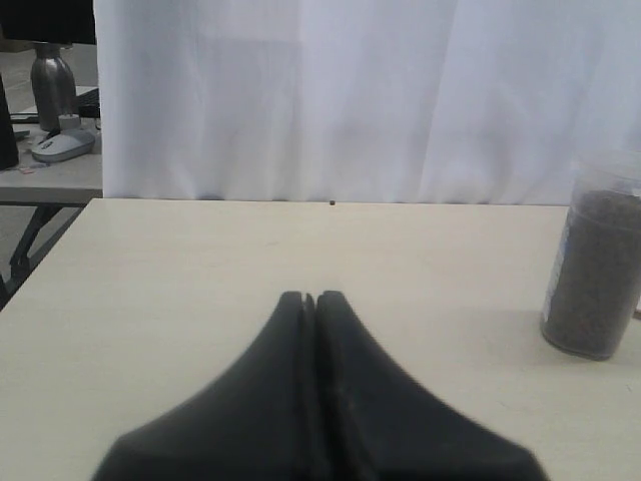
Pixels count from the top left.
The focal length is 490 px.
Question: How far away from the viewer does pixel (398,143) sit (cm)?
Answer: It's roughly 65.9 cm from the lens.

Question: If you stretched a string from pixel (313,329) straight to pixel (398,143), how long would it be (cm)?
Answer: 58.5 cm or so.

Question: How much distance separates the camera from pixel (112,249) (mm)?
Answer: 554 mm.

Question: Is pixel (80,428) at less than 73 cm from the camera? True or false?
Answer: True

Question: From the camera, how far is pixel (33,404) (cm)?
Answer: It's roughly 35.6 cm from the lens.

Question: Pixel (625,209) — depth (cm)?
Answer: The depth is 36.0 cm.

